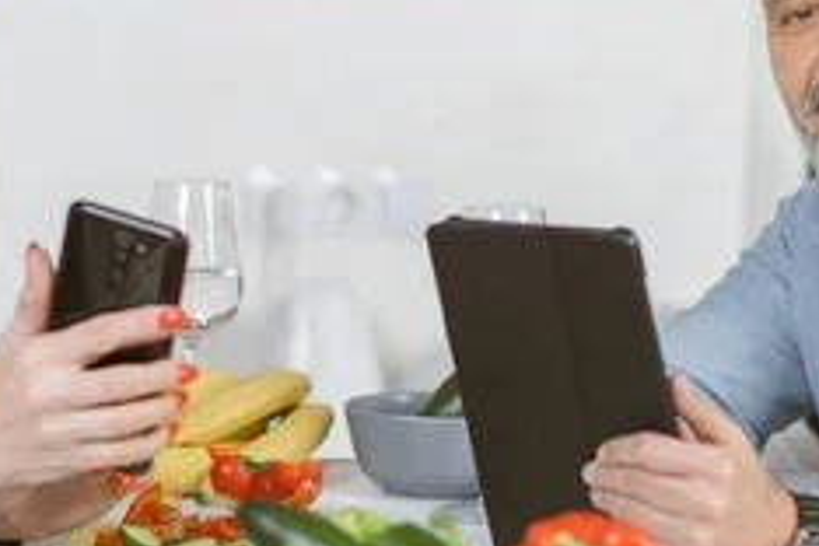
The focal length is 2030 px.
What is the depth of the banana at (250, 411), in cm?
190.4
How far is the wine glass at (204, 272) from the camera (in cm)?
172.7
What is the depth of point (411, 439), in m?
1.692
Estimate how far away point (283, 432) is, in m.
1.896
